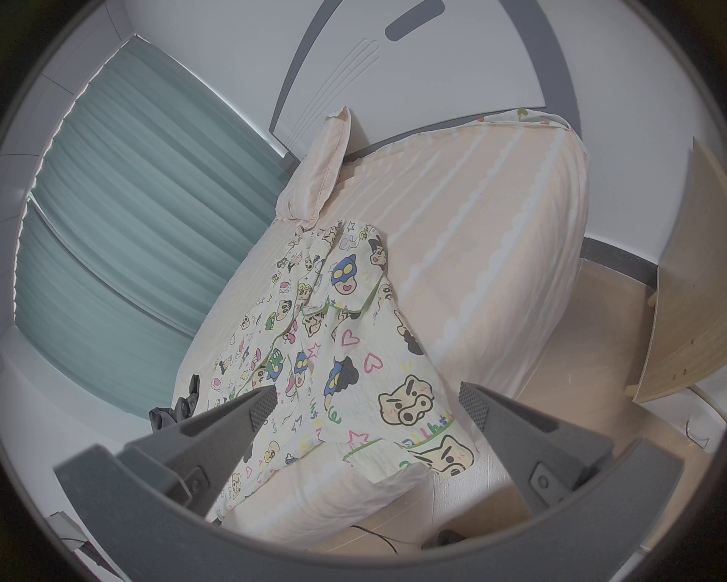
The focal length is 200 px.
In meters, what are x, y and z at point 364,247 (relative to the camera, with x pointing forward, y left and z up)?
(0.276, -0.003, 0.063)

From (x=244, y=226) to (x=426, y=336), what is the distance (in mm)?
1740

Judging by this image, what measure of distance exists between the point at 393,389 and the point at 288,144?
56.63 inches

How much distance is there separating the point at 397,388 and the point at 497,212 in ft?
0.765

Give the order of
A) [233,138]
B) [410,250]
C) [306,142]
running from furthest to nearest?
[233,138] > [306,142] > [410,250]

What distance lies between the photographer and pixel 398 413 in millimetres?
146

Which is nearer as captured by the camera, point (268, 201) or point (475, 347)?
point (475, 347)

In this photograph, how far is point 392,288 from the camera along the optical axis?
0.246m

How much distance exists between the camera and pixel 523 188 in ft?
0.628

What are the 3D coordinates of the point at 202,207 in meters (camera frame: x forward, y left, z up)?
(1.195, 1.262, 0.659)

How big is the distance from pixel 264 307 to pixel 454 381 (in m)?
0.455

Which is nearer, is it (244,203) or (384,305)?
(384,305)

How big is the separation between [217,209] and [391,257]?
1.674 meters

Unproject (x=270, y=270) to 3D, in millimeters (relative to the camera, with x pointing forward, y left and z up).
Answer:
(620, 311, 71)

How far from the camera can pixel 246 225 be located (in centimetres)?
145.0

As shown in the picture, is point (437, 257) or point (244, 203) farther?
point (244, 203)

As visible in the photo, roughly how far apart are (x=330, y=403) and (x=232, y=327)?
0.593 meters

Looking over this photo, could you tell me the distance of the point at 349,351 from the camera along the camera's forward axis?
8.32 inches

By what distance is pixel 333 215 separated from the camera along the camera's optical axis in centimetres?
52.7

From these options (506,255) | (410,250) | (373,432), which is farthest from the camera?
(410,250)

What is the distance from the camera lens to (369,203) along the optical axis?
424 millimetres

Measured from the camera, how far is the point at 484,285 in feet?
0.588

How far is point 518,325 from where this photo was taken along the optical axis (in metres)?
0.173
